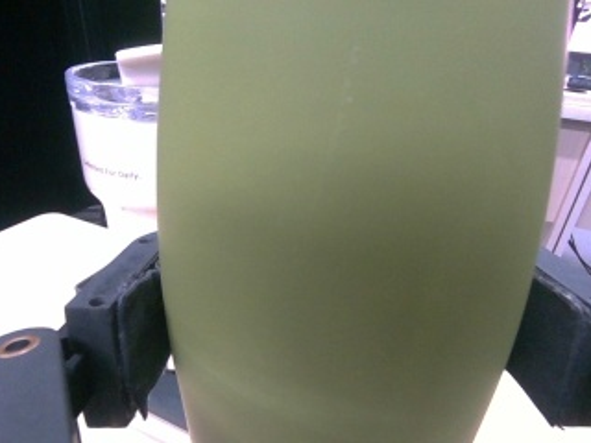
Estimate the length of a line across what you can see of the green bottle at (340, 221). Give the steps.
Physical span ≈ 5.8 cm
Opposite edges: (159, 221), (542, 221)
Span in the image = 542 - 159 = 383 px
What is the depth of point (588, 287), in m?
0.072
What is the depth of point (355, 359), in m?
0.060
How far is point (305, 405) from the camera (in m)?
0.064
